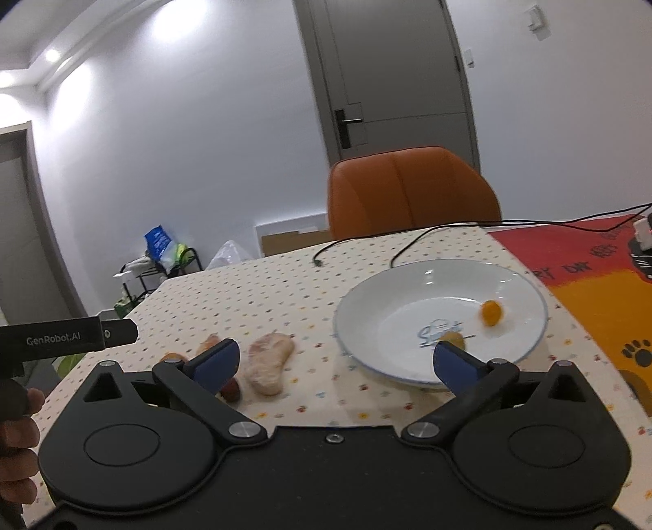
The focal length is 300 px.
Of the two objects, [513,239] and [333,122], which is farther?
[333,122]

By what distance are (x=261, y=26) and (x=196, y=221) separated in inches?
51.02

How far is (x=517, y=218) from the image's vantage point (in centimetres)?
126.2

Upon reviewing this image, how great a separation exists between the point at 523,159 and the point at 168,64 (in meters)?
2.088

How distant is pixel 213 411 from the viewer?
6.2cm

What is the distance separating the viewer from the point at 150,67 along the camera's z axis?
1.402m

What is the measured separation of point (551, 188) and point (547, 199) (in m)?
0.056

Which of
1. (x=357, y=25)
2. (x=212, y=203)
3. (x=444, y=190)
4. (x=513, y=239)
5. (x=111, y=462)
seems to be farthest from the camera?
(x=212, y=203)

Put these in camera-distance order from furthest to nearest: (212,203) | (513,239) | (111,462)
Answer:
(212,203) → (513,239) → (111,462)

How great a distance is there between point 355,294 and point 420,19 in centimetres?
178.9

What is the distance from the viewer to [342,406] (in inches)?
9.16

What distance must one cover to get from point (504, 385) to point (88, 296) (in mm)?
3041

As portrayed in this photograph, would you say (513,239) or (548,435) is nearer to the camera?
(548,435)

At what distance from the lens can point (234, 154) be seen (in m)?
1.642

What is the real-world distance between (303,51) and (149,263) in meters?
1.645

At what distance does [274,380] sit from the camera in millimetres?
264

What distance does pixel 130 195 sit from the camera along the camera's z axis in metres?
1.757

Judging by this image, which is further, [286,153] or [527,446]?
[286,153]

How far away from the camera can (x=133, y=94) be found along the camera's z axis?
1.475 meters

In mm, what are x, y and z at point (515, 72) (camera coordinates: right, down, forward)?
(735, -807, 885)

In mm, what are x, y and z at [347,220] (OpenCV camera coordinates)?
(26, -106, 644)

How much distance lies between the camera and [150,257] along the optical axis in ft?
5.755

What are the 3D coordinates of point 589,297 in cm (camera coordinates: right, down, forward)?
(30.7, 3.2, 27.2)
